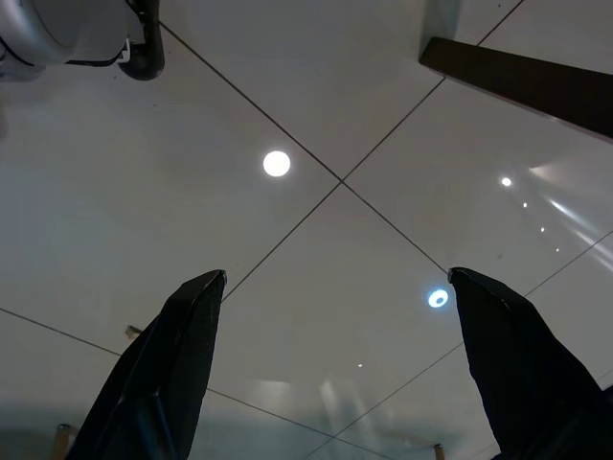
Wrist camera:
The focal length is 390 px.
What distance separates the point at <177, 341> from the camera? Measure in meters. Answer in JSON.
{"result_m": 0.077}
What distance separates the point at <359, 198> from the camera? Measure in meters. Answer in JSON.
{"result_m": 0.703}
What distance separates the point at <303, 158> from the camera? Measure in meters. Answer in JSON.
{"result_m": 0.639}
What distance separates the point at <289, 215> from the camera? Measure in meters. Answer in JSON.
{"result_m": 0.691}
What distance separates the point at <299, 254> from the camera? Measure in meters. Answer in JSON.
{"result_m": 0.748}
